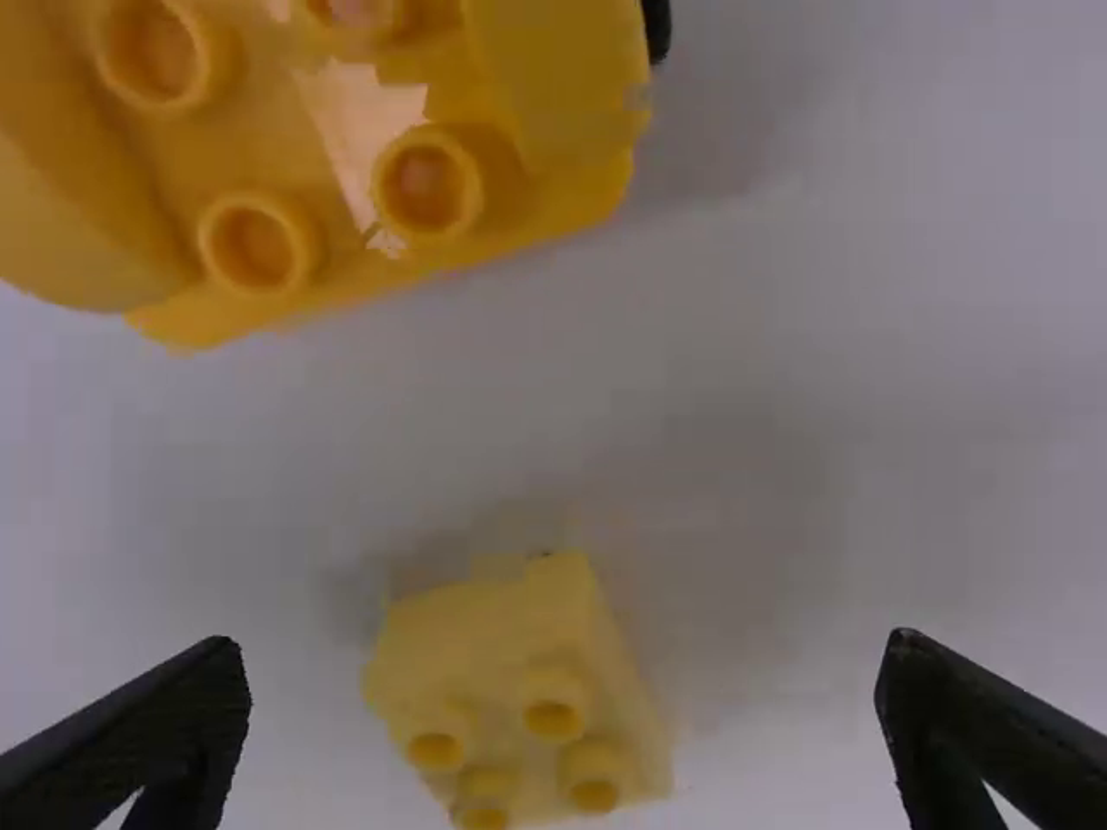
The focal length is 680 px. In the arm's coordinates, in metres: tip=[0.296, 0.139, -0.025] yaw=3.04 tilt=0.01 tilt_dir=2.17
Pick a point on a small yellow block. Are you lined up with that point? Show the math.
Small yellow block: pixel (528, 701)
Where the gripper would land: (560, 671)
Error right in the picture ≈ -0.005 m
Error up in the picture ≈ 0.000 m
Picture right, in the arm's axes = (cos(yaw), sin(yaw)) = (cos(3.04), sin(3.04)) = (-0.995, 0.101)
Picture up, in the arm's axes = (-sin(yaw), cos(yaw)) = (-0.101, -0.995)
Move = error right * picture right + error up * picture up = -0.005 * (-0.995, 0.101) + 0.000 * (-0.101, -0.995) = (0.005, -0.001) m
New position = tip + move = (0.296, 0.139) + (0.005, -0.001) = (0.301, 0.138) m
Length of the move = sqrt(0.005^2 + (-0.001)^2) = 0.005 m
Lined up (within 0.02 m)? 0.005 < 0.02, so yes
